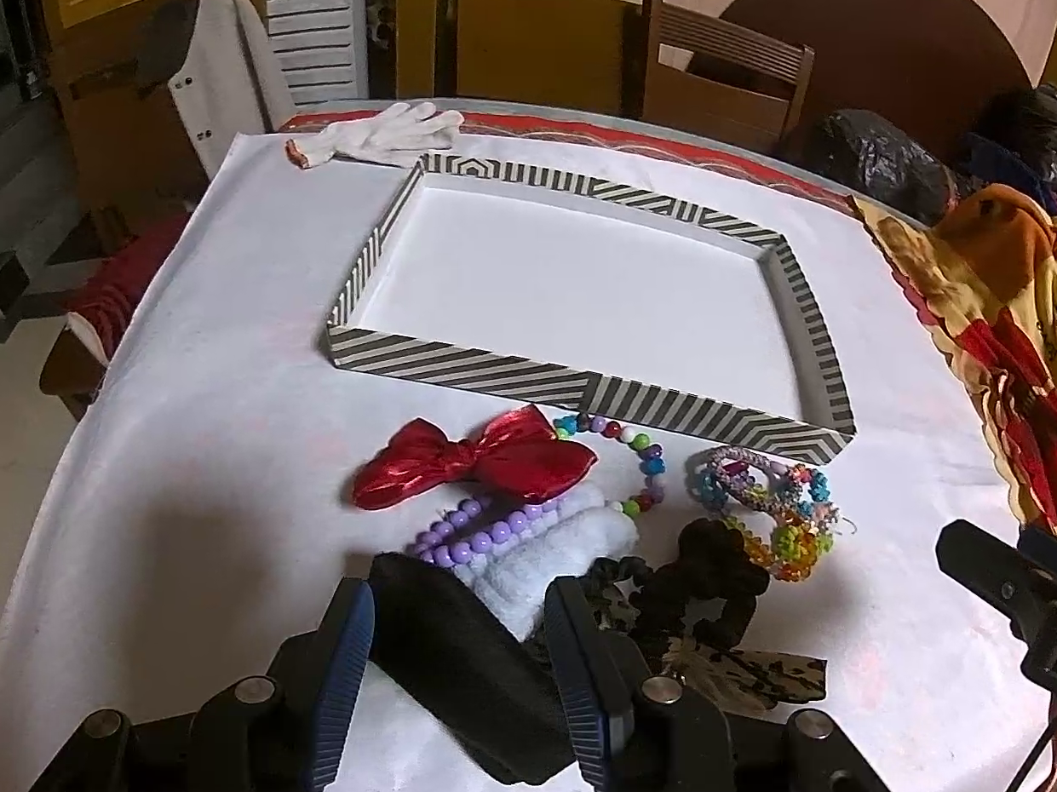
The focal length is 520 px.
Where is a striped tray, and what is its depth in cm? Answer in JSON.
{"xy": [812, 440], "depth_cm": 26.9}
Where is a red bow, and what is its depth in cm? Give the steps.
Position in the image: (519, 456)
Edge pixels: (371, 461), (591, 450)
Apparent span = sqrt((591 - 371)^2 + (461 - 450)^2) = 220 px
Physical span: about 10.5 cm
Distance = focal length * physical span / apparent span = 520 * 10.5 / 220 = 24.8 cm
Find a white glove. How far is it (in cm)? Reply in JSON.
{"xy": [396, 136], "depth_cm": 46.8}
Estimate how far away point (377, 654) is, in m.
0.191
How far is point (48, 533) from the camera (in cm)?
23.8
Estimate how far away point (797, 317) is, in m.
0.341
